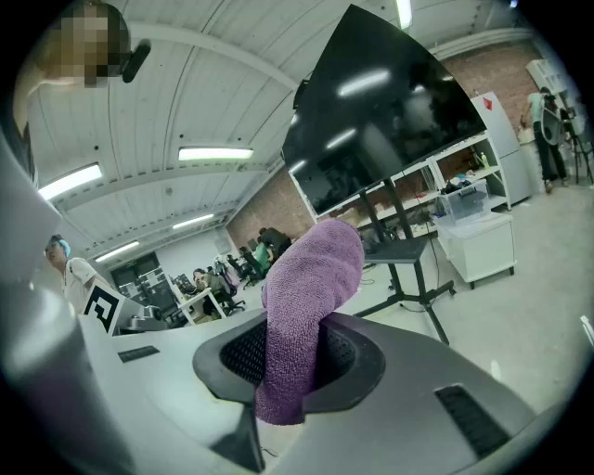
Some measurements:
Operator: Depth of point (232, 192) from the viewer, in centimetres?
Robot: 395 cm.
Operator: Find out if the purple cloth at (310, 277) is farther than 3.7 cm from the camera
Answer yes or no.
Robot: Yes.
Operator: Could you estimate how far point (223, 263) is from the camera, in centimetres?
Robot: 259 cm.
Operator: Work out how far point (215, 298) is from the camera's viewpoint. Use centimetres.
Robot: 233 cm.
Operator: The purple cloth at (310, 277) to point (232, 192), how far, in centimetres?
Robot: 453 cm.
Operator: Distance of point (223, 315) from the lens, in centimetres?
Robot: 205 cm.
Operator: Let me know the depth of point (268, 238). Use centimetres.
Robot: 303 cm.
